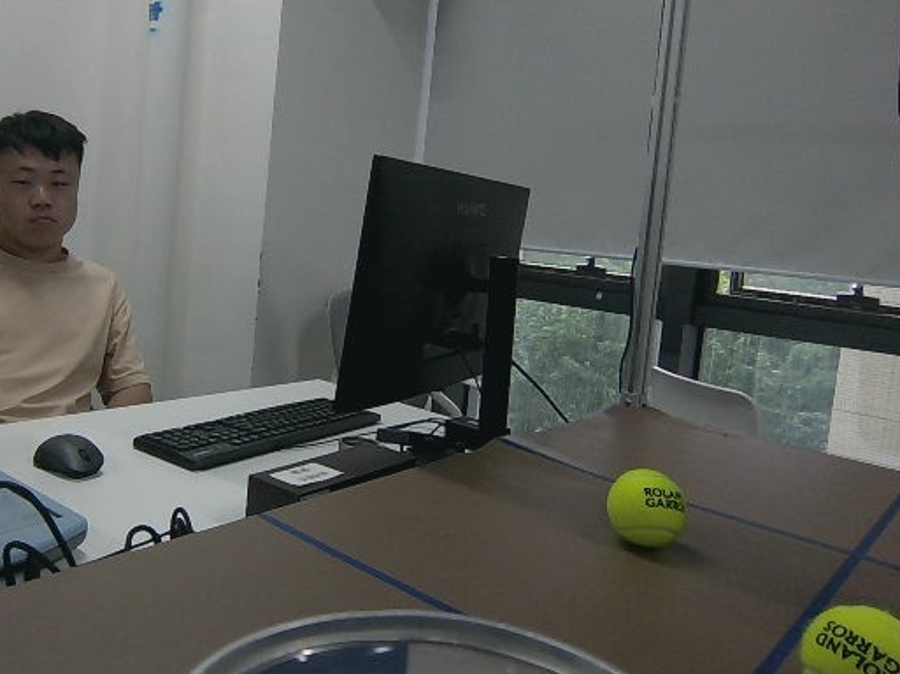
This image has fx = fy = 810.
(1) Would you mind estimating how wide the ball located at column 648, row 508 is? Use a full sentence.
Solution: Measured across, the ball located at column 648, row 508 comes to 0.067 m.
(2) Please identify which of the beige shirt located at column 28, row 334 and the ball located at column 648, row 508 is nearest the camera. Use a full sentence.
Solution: Between the beige shirt located at column 28, row 334 and the ball located at column 648, row 508, the one closer to the camera is the ball.
